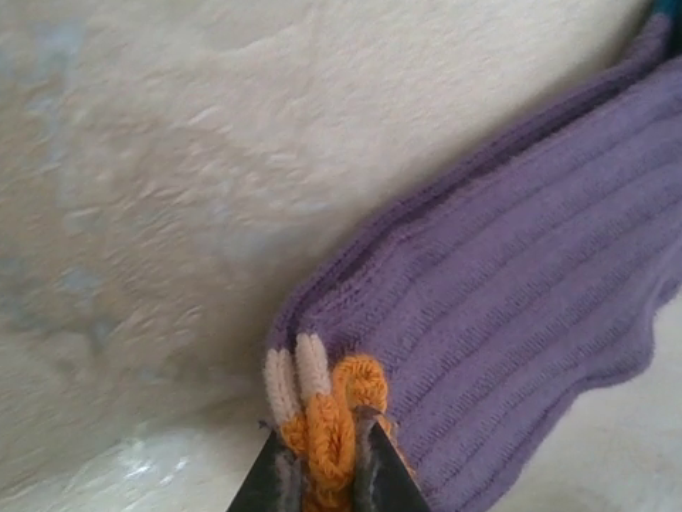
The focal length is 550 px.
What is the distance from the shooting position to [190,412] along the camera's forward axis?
0.322ft

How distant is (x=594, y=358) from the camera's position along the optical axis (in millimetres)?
159

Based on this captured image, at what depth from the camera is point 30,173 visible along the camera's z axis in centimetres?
7.1

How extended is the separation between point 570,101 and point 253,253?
8.0 centimetres

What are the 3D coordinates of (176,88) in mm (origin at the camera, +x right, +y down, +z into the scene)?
(-24, -24, 79)

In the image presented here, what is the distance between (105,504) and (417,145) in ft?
0.284

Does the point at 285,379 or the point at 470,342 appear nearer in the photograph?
the point at 285,379

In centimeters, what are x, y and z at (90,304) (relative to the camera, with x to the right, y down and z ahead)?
(-3.8, 0.7, 8.2)

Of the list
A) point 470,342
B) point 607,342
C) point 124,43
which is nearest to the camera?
point 124,43

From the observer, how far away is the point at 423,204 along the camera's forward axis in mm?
110

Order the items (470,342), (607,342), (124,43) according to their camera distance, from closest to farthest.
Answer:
(124,43)
(470,342)
(607,342)

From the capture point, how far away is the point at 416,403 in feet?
0.398

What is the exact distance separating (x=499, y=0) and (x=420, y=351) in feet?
0.235

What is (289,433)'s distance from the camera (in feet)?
0.263

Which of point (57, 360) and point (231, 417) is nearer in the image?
point (57, 360)

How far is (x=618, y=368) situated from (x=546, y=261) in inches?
2.28

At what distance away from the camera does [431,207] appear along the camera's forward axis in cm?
11.0

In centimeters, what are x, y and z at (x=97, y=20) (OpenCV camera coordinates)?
(-3.2, -3.1, 7.0)

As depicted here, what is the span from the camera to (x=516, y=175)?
0.118m

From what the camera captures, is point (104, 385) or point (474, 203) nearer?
point (104, 385)

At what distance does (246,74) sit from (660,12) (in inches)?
4.25

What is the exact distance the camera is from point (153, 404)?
9.3 centimetres
